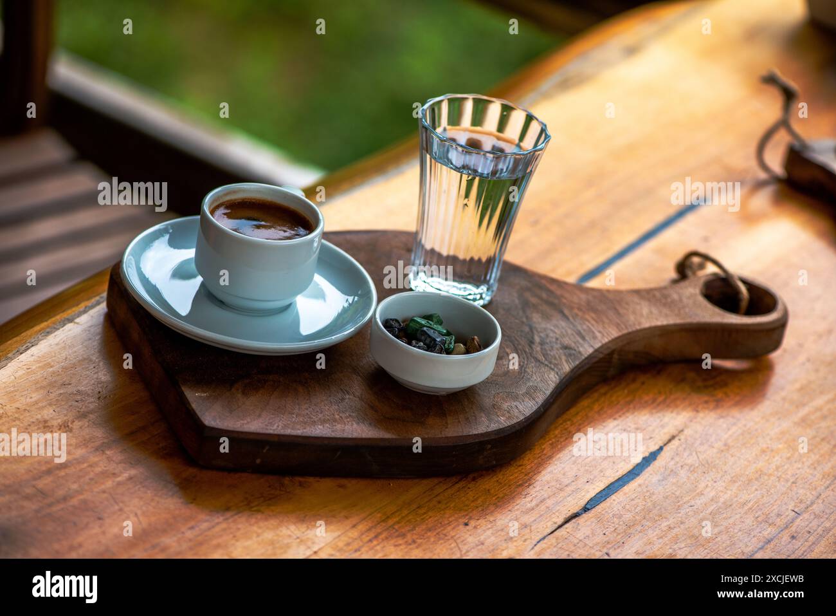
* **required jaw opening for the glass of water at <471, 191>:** 2.1 inches
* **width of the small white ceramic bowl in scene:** 2.3 inches
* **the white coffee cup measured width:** 2.3 inches
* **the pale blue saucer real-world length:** 4.7 inches
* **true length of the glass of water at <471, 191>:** 4.0 inches
